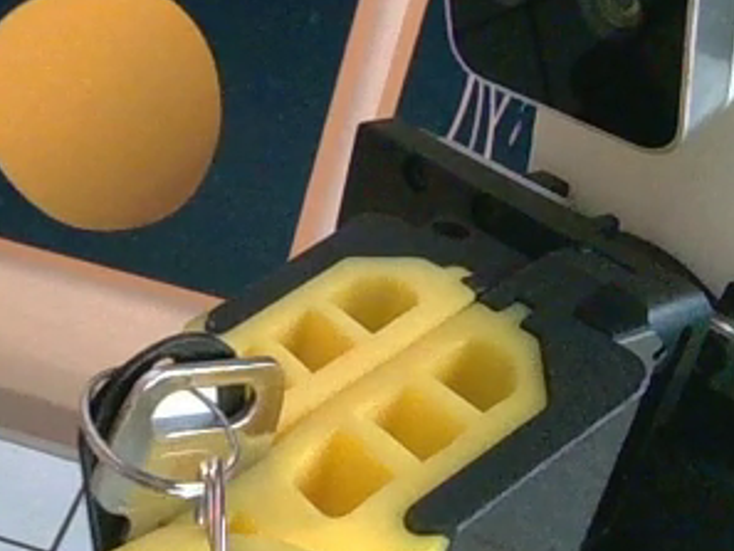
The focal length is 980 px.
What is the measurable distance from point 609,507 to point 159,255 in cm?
56.8

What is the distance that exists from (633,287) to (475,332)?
0.079ft

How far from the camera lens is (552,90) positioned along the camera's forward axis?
0.483ft

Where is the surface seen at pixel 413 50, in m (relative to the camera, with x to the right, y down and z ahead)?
(0.029, -0.146, 0.642)

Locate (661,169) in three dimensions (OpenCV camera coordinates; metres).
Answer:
(0.046, -0.017, 0.164)

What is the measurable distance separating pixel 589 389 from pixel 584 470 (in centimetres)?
1.1

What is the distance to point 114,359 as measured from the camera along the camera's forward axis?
72.7 cm

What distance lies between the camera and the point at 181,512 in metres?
0.12

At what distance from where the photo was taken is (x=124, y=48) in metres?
0.64

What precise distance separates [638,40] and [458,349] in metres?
0.05

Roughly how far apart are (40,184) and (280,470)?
1.977 feet

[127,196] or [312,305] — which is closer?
[312,305]

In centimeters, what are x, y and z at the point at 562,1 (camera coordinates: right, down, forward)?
(2.6, -3.7, 13.6)

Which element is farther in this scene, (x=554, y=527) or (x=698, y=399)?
(x=698, y=399)

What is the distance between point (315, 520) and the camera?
11.8cm

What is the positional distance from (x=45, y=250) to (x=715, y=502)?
61.4 centimetres

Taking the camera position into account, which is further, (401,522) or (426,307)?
(426,307)

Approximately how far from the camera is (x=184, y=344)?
0.12 m

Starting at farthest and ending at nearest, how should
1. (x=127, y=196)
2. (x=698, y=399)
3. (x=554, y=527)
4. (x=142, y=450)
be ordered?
(x=127, y=196) → (x=698, y=399) → (x=554, y=527) → (x=142, y=450)

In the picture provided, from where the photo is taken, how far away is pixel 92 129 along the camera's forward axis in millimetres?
661

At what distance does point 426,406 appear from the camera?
0.13 meters

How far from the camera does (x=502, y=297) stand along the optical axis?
0.473 ft

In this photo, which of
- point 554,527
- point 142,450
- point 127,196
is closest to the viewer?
point 142,450
